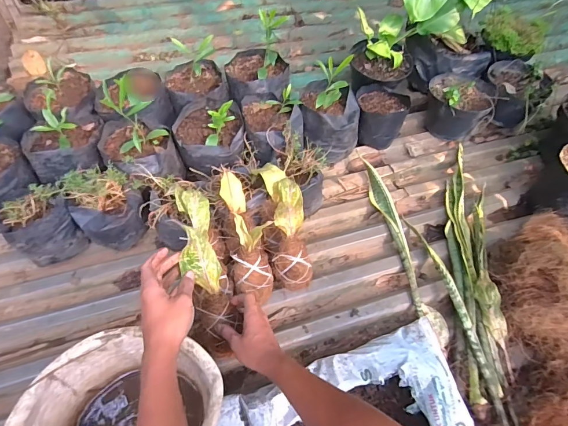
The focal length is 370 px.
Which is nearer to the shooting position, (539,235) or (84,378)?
(84,378)

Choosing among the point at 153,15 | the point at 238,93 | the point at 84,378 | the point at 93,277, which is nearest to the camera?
the point at 84,378

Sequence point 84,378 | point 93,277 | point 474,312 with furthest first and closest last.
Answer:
point 93,277 → point 474,312 → point 84,378

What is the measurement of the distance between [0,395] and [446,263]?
0.86 metres

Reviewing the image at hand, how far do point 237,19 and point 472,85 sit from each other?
0.79m

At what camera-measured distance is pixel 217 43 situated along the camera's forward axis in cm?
117.7

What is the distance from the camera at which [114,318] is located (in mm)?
714

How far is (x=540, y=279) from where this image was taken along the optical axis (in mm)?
631

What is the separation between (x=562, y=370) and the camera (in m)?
0.59

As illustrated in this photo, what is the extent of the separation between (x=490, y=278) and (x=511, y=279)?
0.123ft

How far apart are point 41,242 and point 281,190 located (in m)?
0.45

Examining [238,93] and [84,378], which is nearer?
[84,378]

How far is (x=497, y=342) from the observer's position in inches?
26.08

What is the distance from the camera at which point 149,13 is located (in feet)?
4.11

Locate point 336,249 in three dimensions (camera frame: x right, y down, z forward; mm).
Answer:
(118, 80, 807)

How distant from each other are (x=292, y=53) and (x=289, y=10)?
26.0 centimetres

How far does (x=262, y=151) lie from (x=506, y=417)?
2.159ft

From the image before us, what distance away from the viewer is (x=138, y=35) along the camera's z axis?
1207mm

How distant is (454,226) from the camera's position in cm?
79.9

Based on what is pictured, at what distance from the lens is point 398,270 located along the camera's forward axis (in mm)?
762

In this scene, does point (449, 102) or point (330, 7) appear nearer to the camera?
point (449, 102)

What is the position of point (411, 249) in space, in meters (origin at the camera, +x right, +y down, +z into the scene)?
(0.289, 0.083, 0.815)

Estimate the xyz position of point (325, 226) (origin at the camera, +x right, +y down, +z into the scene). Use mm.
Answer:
(99, 32, 850)
